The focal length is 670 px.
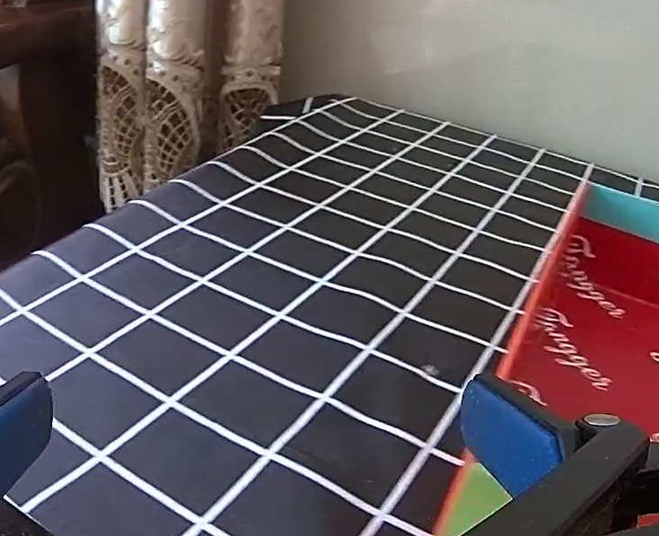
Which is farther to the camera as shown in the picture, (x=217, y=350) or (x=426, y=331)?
(x=426, y=331)

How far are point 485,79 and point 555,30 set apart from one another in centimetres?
8.1

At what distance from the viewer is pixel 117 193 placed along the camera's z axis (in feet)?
2.100

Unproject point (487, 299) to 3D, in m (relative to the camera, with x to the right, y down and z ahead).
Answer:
(0.081, 0.017, 0.338)

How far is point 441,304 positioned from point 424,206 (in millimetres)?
113

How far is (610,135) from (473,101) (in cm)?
13.2

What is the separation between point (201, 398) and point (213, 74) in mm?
423

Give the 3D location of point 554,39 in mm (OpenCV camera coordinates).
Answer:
(202, -197, 545)

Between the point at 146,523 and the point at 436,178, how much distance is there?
34.0 cm

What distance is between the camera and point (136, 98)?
1.929ft

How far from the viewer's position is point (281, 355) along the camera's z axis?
0.920 feet

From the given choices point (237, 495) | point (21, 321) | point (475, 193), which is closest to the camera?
point (237, 495)

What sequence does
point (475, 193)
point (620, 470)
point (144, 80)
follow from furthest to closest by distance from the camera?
1. point (144, 80)
2. point (475, 193)
3. point (620, 470)

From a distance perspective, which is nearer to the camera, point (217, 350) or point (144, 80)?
point (217, 350)

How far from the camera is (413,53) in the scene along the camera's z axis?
0.612 metres

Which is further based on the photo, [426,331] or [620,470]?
[426,331]

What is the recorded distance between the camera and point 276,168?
1.492ft

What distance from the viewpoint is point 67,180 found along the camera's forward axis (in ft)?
2.250

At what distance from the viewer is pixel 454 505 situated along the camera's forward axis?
16.6 centimetres

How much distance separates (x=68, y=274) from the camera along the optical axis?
0.310 meters

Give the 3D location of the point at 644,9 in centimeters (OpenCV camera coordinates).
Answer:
(27.4, -21.2, 49.7)

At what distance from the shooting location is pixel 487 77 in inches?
23.11

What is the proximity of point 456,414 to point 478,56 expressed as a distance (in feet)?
1.373
